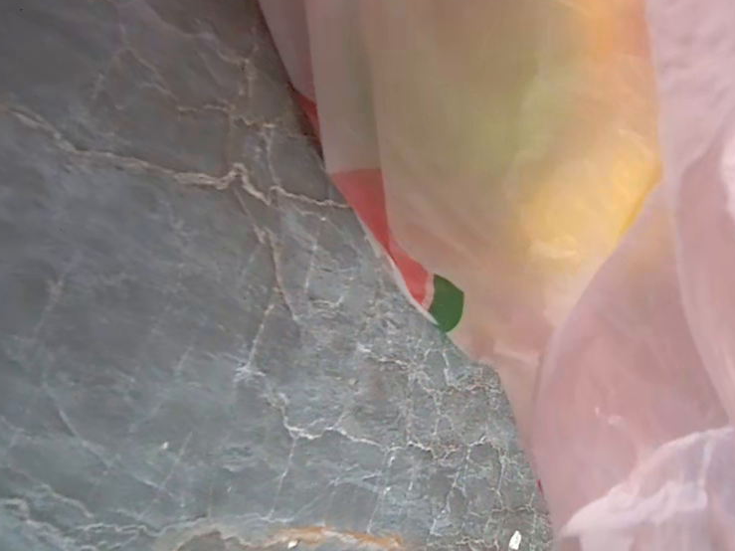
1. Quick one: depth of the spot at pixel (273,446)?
22.6cm
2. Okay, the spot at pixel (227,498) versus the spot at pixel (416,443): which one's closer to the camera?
The spot at pixel (227,498)
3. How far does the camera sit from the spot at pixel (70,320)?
19.6cm
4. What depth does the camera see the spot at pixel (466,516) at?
27.3cm
